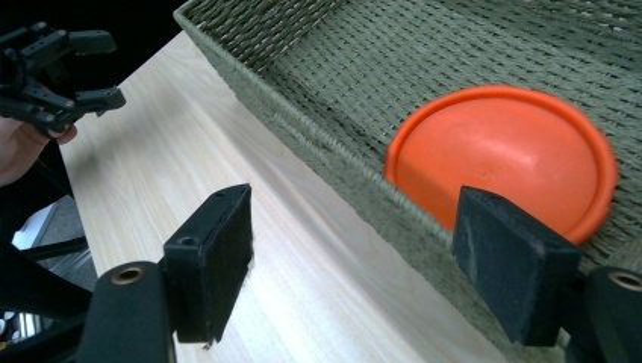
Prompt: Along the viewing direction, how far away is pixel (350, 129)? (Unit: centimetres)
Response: 32.2

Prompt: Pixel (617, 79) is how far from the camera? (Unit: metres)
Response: 0.255

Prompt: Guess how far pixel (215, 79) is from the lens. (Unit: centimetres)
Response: 44.4

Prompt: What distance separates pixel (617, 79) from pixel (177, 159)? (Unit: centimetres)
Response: 43.3

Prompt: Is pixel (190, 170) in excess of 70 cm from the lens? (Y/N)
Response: N

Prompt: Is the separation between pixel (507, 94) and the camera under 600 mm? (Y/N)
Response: Y

